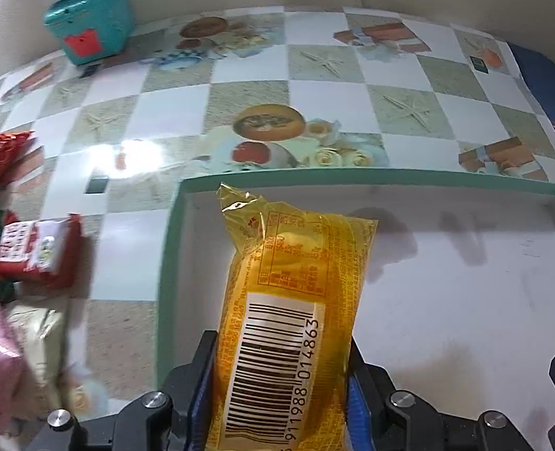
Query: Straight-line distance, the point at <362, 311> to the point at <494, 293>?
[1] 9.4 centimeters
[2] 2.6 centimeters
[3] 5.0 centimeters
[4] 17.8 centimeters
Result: 1
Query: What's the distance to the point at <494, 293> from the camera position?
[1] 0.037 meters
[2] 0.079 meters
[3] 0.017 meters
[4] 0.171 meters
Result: 4
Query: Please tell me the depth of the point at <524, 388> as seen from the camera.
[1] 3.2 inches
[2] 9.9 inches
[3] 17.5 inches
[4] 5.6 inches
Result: 4
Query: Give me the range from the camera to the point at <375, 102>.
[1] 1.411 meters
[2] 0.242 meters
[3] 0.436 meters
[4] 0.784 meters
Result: 2
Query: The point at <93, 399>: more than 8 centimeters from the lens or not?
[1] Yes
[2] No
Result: 1
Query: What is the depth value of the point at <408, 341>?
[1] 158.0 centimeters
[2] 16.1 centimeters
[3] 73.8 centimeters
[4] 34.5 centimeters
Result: 2
